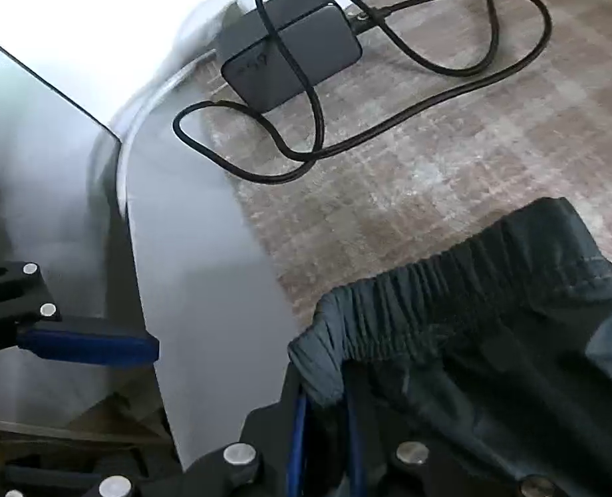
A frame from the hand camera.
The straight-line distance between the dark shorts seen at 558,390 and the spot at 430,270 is 54 millimeters.
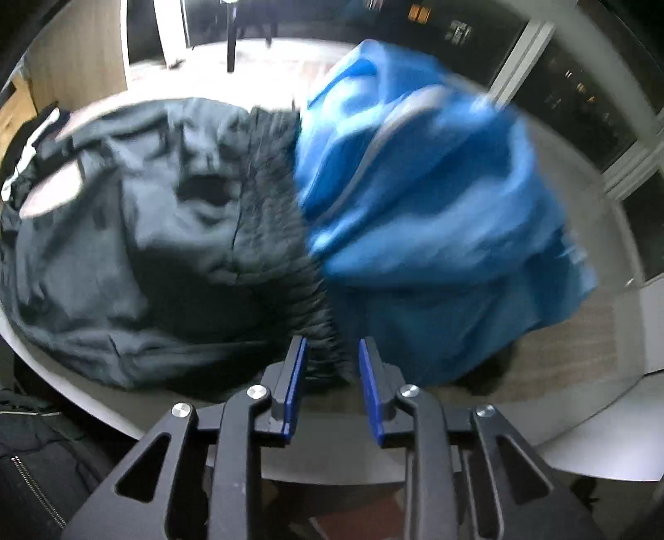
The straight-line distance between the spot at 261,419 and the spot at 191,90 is 530 millimeters.
